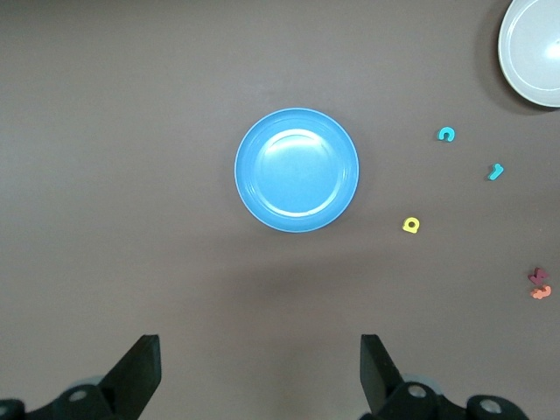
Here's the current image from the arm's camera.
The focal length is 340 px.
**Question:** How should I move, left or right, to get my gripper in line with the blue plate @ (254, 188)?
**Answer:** left

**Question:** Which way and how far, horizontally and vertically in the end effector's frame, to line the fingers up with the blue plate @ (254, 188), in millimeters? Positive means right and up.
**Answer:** -38, 69

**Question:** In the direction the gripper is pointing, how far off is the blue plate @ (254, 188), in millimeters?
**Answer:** 403

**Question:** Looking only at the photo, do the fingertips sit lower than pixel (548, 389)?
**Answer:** no

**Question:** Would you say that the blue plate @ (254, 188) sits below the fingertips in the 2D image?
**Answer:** no

